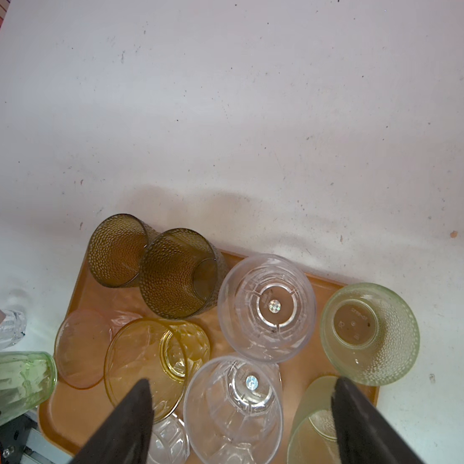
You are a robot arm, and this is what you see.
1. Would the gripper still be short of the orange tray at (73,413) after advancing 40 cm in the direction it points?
No.
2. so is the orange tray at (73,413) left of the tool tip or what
Yes.
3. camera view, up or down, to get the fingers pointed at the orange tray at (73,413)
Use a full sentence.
From the wrist cam's viewpoint, getting the tool on the orange tray at (73,413) means going down.
